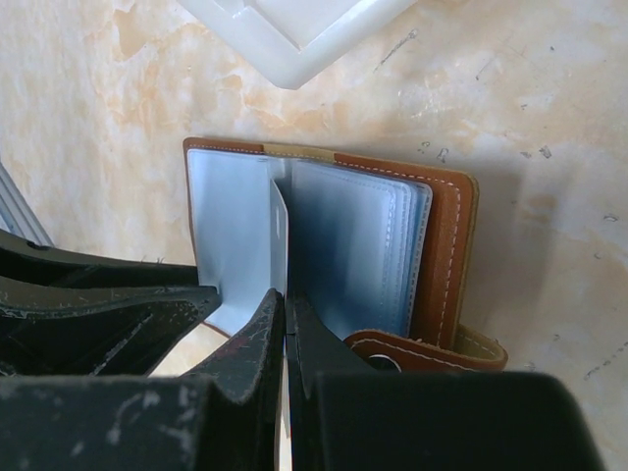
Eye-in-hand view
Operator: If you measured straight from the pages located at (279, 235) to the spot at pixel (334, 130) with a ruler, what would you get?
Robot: It comes to 4.7 cm.
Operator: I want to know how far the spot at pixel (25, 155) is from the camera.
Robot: I'd say 44.3 cm.
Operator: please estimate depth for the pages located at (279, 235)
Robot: About 17.3 cm from the camera.
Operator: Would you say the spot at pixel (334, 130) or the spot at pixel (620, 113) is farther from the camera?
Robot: the spot at pixel (334, 130)
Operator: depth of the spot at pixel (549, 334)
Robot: 11.9 cm from the camera.
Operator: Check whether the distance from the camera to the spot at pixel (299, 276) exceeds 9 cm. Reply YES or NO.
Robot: YES
